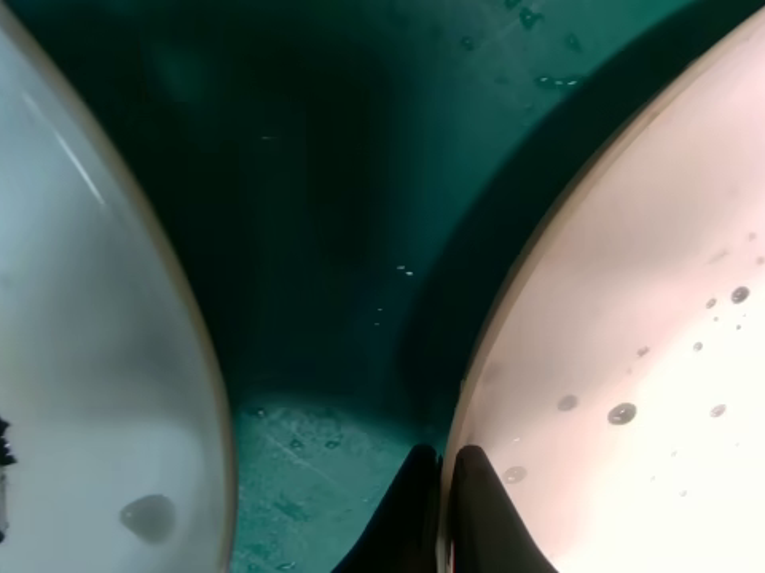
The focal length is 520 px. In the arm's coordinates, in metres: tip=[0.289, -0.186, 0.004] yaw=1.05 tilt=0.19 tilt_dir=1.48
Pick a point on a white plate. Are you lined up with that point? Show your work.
White plate: pixel (69, 327)
Going straight down, the gripper lands at: (437, 456)
Offset right in the image ≈ -0.056 m
Offset up in the image ≈ 0.033 m
Image right, in the arm's axes = (cos(yaw), sin(yaw)) = (cos(1.05), sin(1.05)) = (0.498, 0.867)
Image up, in the arm's axes = (-sin(yaw), cos(yaw)) = (-0.867, 0.498)
Move = offset right × image right + offset up × image up = -0.056 × (0.498, 0.867) + 0.033 × (-0.867, 0.498) = (-0.056, -0.032) m
New position = tip + move = (0.289, -0.186) + (-0.056, -0.032) = (0.233, -0.218) m
Length of the move = √((-0.056)² + (-0.032)²) = 0.064 m
Lined up (within 0.02 m)? 0.064 ≥ 0.02, so no
